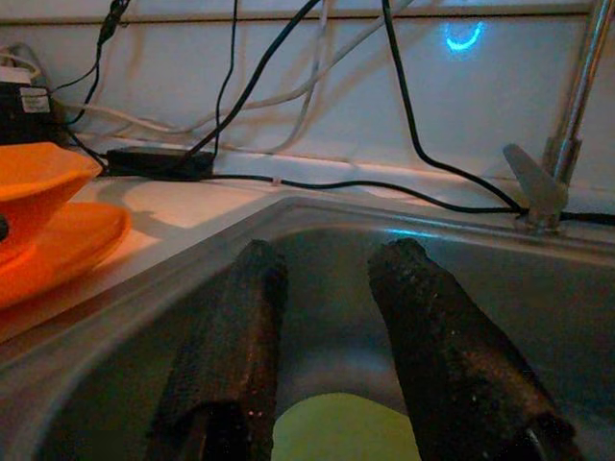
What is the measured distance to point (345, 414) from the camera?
1.108 feet

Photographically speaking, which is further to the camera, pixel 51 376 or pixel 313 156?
pixel 313 156

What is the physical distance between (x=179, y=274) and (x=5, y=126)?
460 mm

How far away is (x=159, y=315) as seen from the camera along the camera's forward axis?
220mm

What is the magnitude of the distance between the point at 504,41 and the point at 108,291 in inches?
16.20

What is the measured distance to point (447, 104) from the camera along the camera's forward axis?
0.407 meters

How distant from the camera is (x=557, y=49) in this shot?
1.173 feet

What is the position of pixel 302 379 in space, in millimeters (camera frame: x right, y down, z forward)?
(-2, 145, 366)

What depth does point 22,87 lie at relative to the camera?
538mm

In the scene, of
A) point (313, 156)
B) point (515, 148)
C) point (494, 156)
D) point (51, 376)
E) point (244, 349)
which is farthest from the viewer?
point (313, 156)

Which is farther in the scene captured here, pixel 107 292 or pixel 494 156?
pixel 494 156

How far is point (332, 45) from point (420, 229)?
228 millimetres

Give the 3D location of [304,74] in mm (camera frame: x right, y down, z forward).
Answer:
(0, -182, 450)

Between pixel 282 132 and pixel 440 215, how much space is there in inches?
8.79

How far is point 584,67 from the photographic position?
0.319m

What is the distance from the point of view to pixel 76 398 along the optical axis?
0.531 ft

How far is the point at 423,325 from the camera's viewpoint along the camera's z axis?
2.79 inches

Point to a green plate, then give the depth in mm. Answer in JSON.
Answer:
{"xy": [336, 428], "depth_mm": 324}
